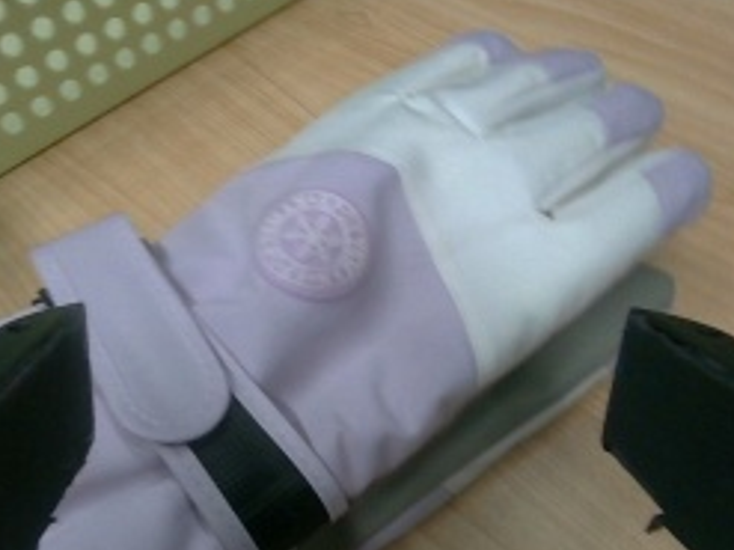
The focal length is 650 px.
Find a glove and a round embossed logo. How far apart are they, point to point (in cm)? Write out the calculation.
Glove: pixel (387, 260), depth ~ 15.8 cm
Round embossed logo: pixel (313, 230), depth ~ 15.7 cm
Difference across the image ~ 2.0 cm
Depth difference = 15.8 - 15.7 = 0.1 cm
Total distance = sqrt(difference across the image**2 + depth difference**2) = sqrt(2.0**2 + 0.1**2) = 2.0 cm
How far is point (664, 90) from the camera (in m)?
0.278
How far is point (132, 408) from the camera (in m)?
0.136
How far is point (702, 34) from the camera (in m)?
0.296
